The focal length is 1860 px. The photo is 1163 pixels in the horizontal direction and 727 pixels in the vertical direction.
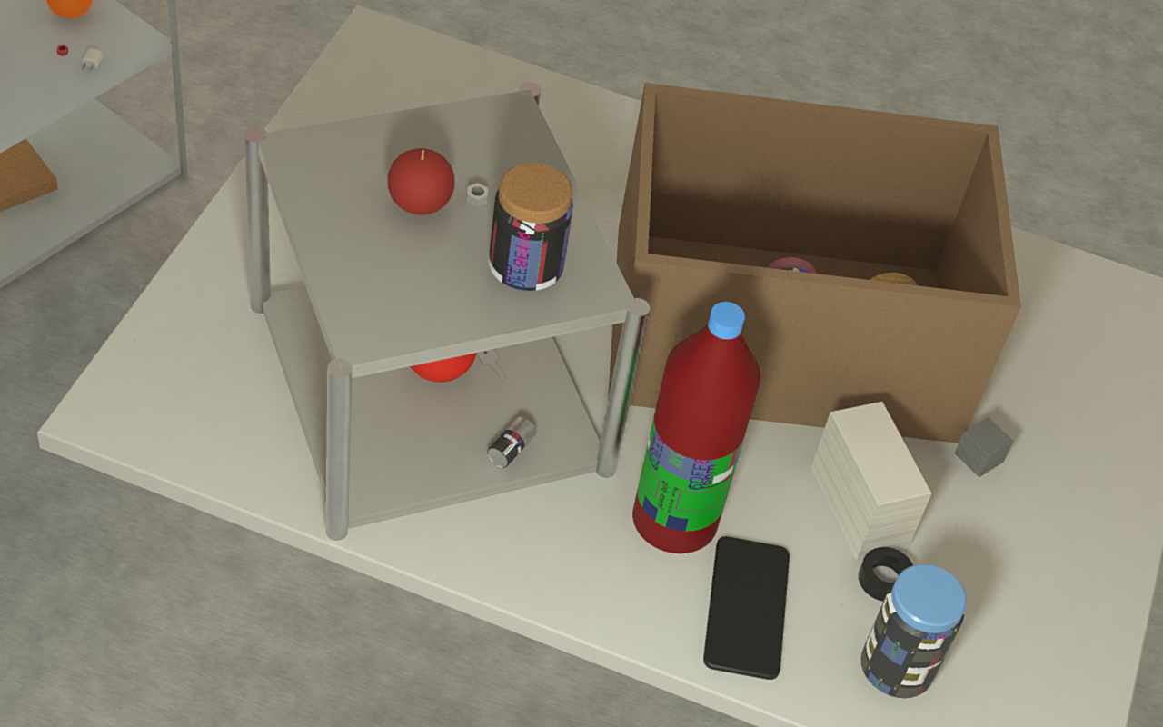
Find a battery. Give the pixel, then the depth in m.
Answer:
(511, 442), 1.864 m

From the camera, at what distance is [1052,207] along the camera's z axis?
3.36m

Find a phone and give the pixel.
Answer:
(747,608)

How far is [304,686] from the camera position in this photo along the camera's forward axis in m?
2.57

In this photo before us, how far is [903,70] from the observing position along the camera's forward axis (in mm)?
3561

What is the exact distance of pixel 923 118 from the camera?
1979 millimetres

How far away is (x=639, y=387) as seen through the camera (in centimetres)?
194.3

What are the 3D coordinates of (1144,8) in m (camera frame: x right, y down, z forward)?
(1.140, -0.718, 3.769)

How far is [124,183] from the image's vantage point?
122.95 inches

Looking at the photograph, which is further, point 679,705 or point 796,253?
point 679,705

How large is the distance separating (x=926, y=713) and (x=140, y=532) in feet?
4.43

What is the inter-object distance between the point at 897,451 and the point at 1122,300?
46.6cm

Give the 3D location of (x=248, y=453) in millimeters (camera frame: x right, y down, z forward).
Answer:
(-335, 90, 1872)

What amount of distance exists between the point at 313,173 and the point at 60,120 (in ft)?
5.16

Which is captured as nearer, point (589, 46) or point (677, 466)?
point (677, 466)

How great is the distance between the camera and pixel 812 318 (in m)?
1.85

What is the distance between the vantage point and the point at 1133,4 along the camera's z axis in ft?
12.38

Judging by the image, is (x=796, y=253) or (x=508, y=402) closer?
(x=508, y=402)

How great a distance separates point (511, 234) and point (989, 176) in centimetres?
57.4
